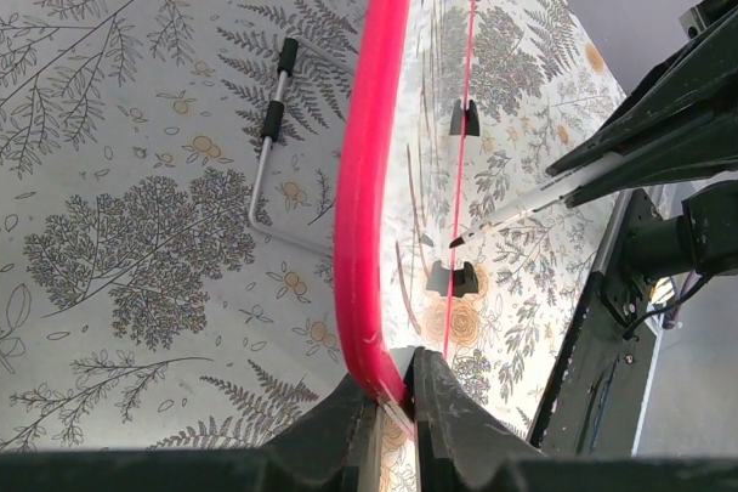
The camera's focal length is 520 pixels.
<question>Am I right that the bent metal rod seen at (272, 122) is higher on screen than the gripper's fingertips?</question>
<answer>Yes.</answer>
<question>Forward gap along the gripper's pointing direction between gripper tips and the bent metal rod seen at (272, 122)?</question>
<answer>About 22.2 cm along the axis.</answer>
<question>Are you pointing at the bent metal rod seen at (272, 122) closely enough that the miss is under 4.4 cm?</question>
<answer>No.</answer>
